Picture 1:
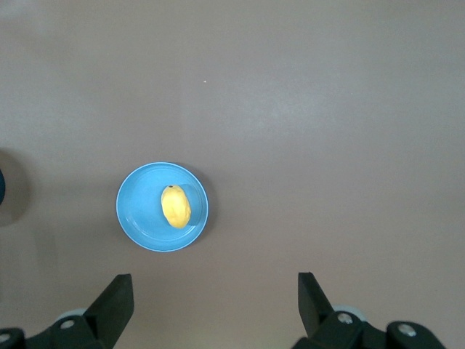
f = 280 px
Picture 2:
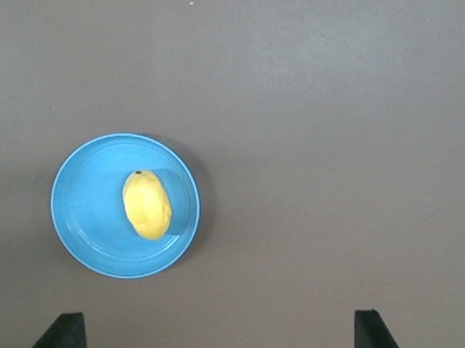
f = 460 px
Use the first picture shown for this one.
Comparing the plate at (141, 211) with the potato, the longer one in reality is the plate.
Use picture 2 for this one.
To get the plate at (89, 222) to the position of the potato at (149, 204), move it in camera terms 9.6 centimeters to the right, 3.1 centimeters up and 6.0 centimeters back.
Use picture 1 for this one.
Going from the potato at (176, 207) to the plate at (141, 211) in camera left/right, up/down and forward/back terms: 8.9 centimeters to the left, 1.6 centimeters down and 5.9 centimeters forward.
